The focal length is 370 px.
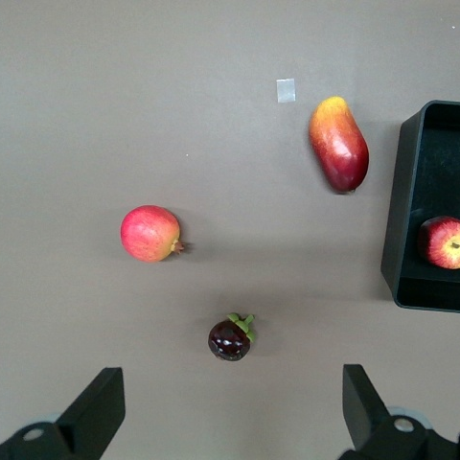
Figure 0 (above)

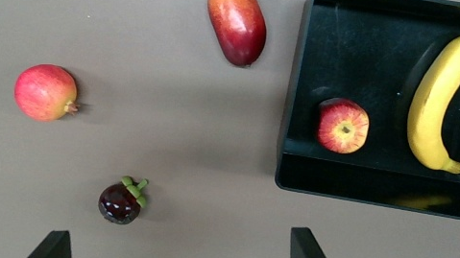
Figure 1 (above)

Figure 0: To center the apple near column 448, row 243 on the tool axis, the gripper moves 24.7cm right and 2.5cm up.
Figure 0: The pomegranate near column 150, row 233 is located 34.4cm from the end effector's fingertips.
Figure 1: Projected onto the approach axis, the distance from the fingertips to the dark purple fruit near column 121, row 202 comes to 35.0cm.
